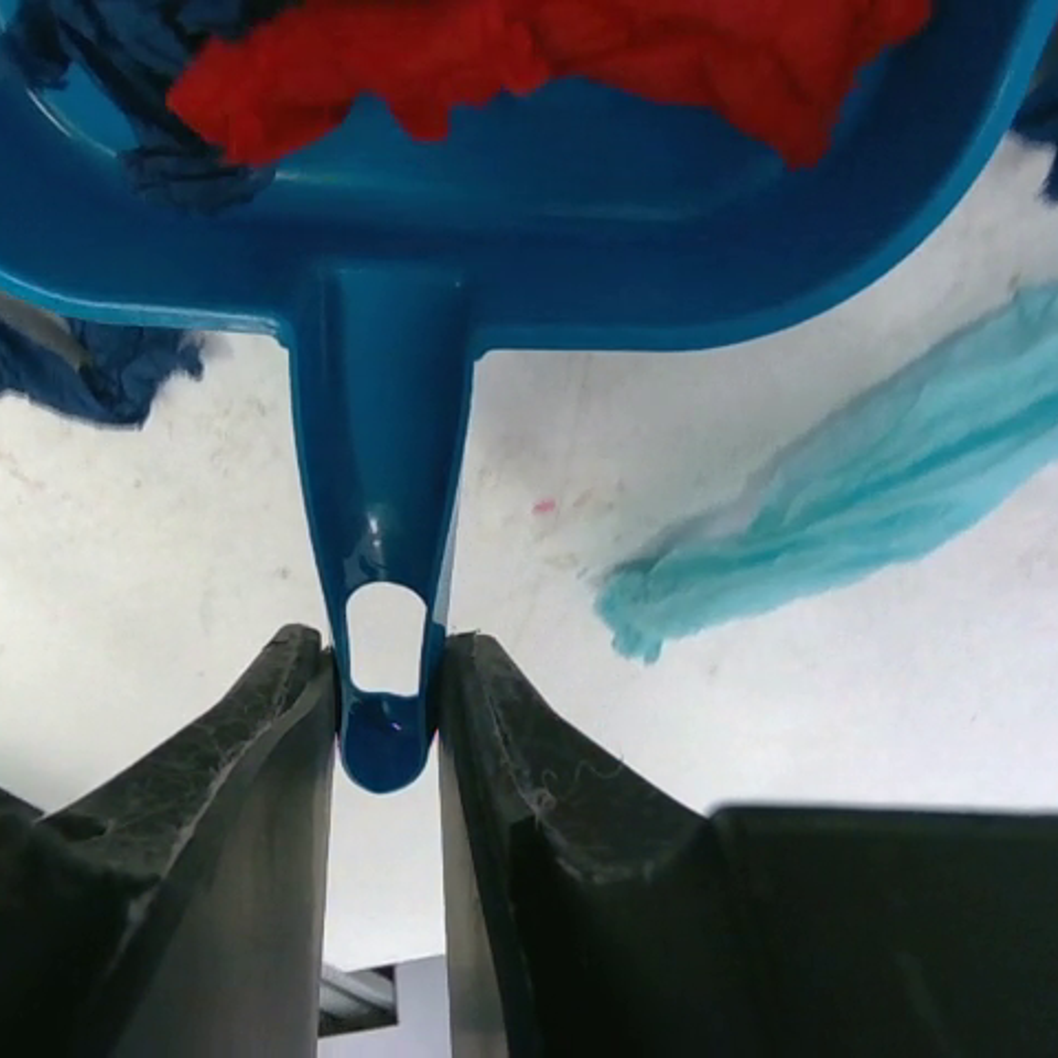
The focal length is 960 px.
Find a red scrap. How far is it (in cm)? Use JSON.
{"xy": [759, 60], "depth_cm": 10.6}
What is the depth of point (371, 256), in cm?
10.9
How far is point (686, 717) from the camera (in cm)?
29.0
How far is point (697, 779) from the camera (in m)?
0.321
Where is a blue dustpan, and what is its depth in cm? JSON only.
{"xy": [596, 225], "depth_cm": 11.8}
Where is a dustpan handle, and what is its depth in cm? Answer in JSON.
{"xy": [375, 329], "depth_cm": 10.8}
